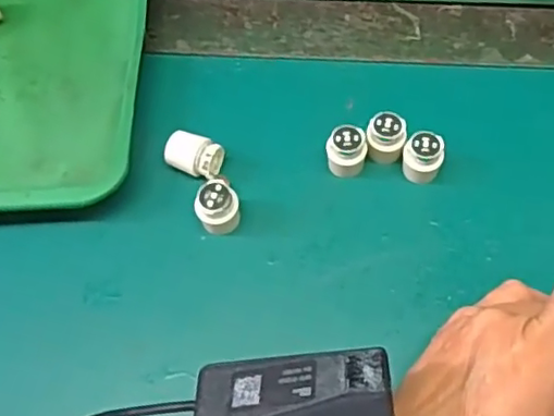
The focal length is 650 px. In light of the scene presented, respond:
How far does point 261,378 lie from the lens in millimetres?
234

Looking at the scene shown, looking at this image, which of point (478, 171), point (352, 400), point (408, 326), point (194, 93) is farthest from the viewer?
point (194, 93)

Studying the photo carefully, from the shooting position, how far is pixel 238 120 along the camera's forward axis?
37.6 cm

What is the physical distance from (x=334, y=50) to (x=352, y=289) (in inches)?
6.02

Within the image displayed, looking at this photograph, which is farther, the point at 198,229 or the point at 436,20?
the point at 436,20

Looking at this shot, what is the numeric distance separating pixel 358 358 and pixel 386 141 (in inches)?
5.87

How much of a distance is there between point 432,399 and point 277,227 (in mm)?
131

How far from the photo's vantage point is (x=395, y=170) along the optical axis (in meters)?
0.356

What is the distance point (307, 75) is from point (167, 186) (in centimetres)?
10.9

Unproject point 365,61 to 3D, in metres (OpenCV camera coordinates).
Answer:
(0.055, -0.091, 0.389)

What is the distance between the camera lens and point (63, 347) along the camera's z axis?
12.89 inches

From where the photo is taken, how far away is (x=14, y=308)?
0.334m

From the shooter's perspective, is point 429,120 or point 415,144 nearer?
point 415,144

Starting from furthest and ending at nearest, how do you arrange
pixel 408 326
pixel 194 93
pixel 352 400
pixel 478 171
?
1. pixel 194 93
2. pixel 478 171
3. pixel 408 326
4. pixel 352 400

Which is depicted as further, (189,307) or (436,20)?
(436,20)

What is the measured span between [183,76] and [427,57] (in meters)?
0.150

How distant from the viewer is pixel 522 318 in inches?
9.56

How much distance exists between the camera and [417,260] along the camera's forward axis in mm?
332

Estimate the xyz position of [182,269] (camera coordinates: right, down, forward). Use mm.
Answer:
(-47, 31, 341)

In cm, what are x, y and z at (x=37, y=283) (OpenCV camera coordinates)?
(-11.6, 3.6, 33.9)

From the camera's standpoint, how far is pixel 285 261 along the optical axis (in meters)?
0.338

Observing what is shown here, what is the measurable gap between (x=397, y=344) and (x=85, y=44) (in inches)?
10.16

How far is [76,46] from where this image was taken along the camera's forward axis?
403 mm
